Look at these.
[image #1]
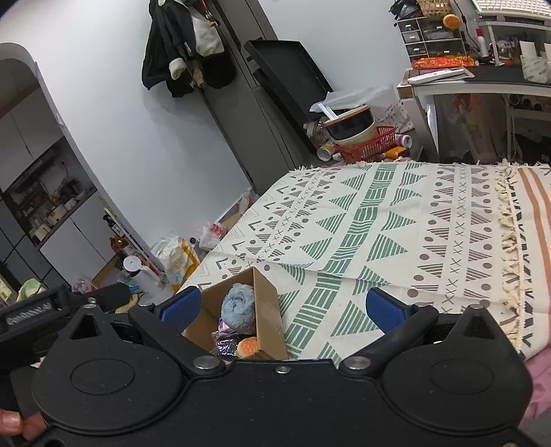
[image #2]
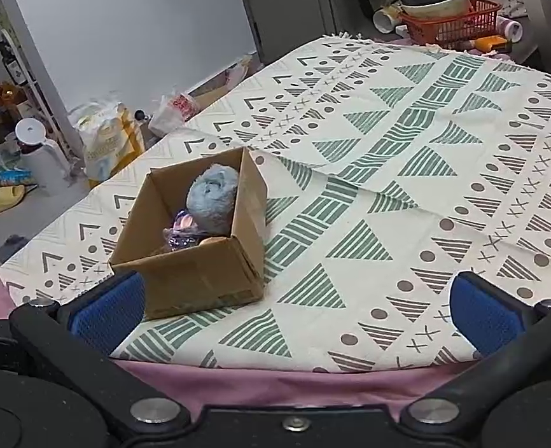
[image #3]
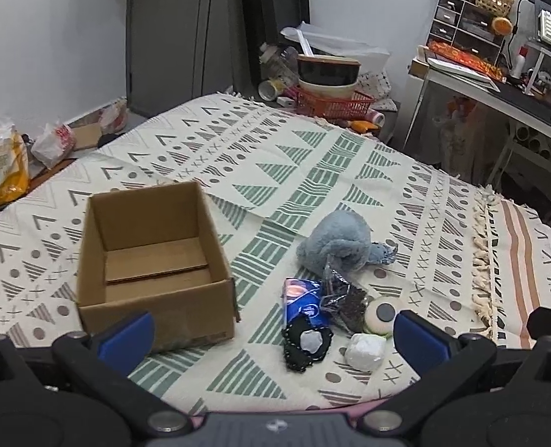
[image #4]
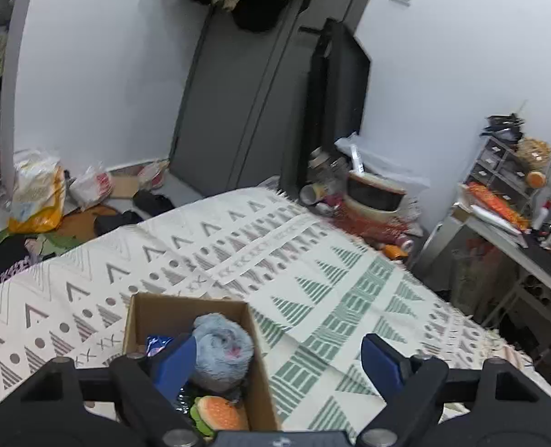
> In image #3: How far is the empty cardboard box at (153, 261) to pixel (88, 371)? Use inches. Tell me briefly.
Best guess: 17.1 in.
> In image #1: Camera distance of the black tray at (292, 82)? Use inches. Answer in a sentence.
The camera is 34.9 in from the black tray at (292, 82).
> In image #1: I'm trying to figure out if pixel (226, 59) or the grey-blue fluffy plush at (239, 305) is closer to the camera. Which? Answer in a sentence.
That's the grey-blue fluffy plush at (239, 305).
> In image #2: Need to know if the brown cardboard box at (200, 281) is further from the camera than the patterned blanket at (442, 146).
No.
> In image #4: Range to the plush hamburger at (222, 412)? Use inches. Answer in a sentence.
The camera is 13.0 in from the plush hamburger at (222, 412).
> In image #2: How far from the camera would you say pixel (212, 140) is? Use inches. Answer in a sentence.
It's roughly 33.4 in from the lens.
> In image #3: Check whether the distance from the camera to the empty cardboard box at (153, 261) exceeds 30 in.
No.
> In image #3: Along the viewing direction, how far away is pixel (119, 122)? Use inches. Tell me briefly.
Depth: 63.6 in.
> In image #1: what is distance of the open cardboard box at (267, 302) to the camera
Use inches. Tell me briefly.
16.5 in.
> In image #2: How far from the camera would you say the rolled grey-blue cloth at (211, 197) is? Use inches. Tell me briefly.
22.7 in or so.
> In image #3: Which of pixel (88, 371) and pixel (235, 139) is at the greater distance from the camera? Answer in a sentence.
Pixel (235, 139) is the more distant one.
